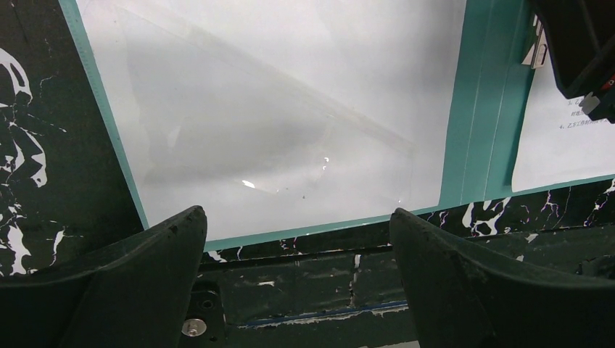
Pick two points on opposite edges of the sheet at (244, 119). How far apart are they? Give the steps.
True size ≈ 20.8 cm
Endpoints: (115, 119), (447, 119)
Apparent size = 447 − 115 = 332 px
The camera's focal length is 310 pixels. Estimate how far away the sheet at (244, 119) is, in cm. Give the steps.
Depth = focal length × true size / apparent size = 310 × 20.8 / 332 = 19.4 cm
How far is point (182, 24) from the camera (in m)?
0.162
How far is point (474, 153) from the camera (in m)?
0.229
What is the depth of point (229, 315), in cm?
26.2
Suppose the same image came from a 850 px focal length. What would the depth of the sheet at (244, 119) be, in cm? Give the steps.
Depth = focal length × true size / apparent size = 850 × 20.8 / 332 = 53.3 cm
